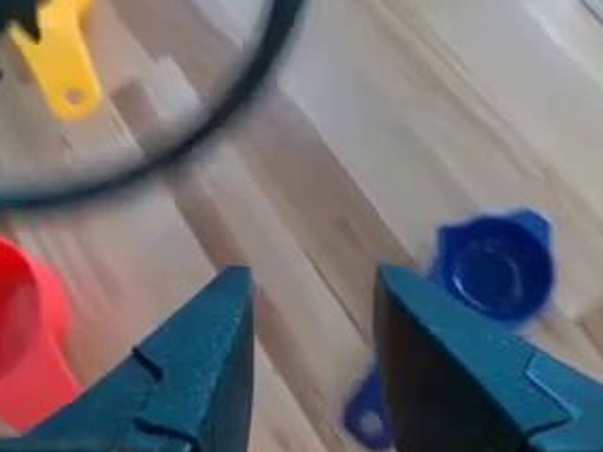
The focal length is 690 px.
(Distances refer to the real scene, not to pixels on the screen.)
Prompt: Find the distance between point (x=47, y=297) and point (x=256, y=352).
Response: 110 millimeters

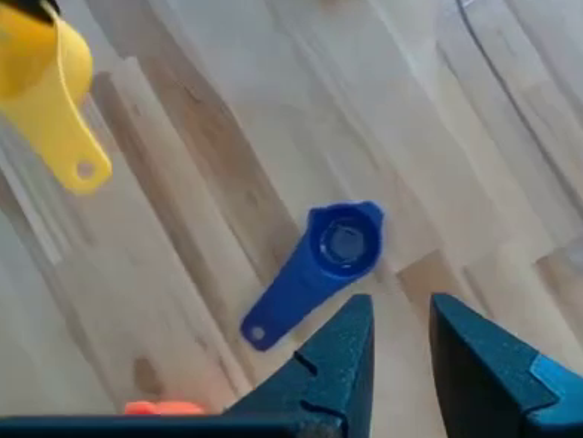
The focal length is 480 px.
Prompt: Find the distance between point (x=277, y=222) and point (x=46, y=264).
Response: 179 millimeters

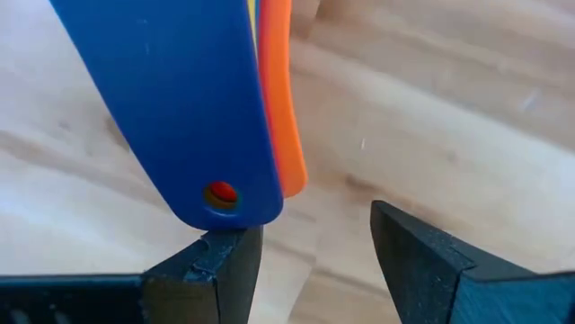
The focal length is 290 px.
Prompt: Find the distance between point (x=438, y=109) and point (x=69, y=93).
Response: 164 millimeters

